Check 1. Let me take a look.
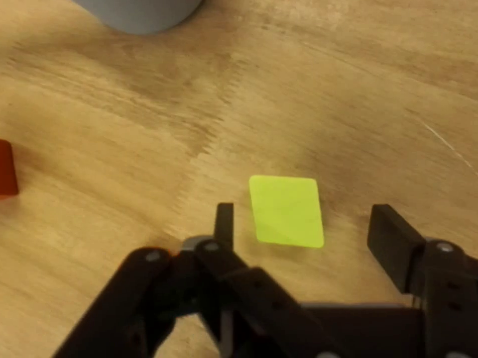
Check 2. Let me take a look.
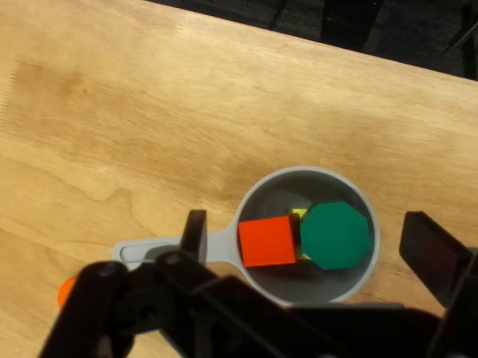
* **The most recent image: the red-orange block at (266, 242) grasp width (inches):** 1.2
